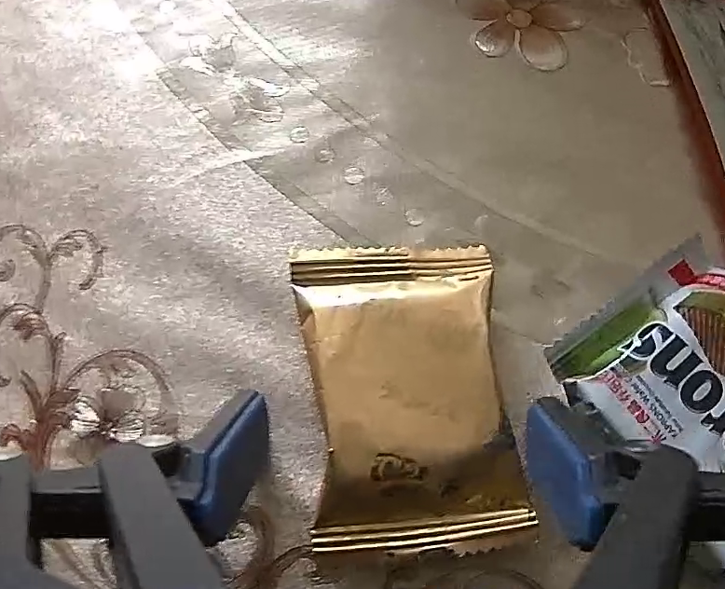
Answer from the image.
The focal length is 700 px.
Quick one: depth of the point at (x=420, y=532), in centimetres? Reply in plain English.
The point at (x=420, y=532) has a depth from the camera of 14 centimetres.
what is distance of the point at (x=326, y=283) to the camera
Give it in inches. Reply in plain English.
The distance between the lens and the point at (x=326, y=283) is 6 inches.
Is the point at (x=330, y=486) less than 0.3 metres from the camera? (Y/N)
Y
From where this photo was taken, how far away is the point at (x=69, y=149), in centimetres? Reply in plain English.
The point at (x=69, y=149) has a depth from the camera of 19 centimetres.
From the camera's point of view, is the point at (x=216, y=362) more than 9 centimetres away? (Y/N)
Y
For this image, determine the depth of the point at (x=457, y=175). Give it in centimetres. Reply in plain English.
The camera is separated from the point at (x=457, y=175) by 19 centimetres.
